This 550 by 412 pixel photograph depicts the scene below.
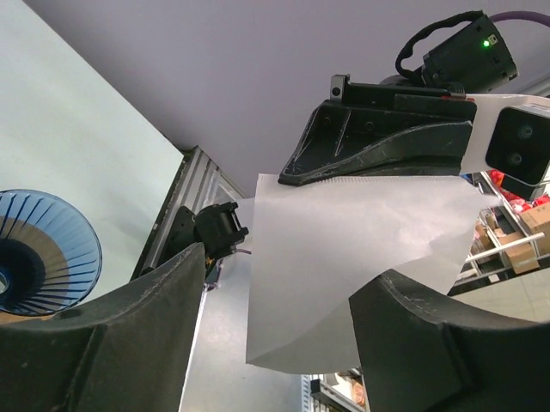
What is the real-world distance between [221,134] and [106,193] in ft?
1.104

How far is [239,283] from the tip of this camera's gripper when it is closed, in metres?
0.617

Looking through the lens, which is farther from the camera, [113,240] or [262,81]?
[262,81]

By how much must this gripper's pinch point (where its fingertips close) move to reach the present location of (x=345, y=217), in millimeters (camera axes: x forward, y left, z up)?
(-17, -28, 14)

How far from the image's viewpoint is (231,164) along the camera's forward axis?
0.873 metres

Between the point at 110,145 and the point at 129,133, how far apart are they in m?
0.064

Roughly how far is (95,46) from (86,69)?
3.40 inches

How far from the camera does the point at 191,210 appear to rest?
0.705m

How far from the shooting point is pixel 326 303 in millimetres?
130

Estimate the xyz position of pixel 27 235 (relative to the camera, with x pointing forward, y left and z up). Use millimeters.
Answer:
(277, 208, -23)

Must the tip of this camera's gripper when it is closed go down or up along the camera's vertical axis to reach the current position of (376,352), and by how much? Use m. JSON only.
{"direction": "down", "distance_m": 0.026}

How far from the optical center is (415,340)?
2.86 inches

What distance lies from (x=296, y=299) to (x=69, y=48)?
71.2 cm

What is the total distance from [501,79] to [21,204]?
378 mm

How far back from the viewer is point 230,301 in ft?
2.266

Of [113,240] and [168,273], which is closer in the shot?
[168,273]

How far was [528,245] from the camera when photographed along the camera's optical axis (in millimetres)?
3488

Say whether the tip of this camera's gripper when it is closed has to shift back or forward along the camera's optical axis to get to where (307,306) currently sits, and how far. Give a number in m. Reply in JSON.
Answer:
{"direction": "back", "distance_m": 0.018}

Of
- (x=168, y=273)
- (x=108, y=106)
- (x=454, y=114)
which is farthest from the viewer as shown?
(x=108, y=106)

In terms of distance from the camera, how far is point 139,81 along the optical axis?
72.9 centimetres

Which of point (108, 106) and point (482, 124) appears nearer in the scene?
point (482, 124)

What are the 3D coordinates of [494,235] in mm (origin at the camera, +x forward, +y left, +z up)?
(3711, -2415, -302)

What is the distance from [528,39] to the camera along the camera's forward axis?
0.658 m

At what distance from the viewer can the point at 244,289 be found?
2.455 feet

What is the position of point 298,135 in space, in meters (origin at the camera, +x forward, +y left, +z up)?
(0.806, -0.049, 0.176)

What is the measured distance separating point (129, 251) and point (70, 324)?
0.525 metres

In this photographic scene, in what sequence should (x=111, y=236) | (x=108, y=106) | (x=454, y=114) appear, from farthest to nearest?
(x=108, y=106)
(x=111, y=236)
(x=454, y=114)
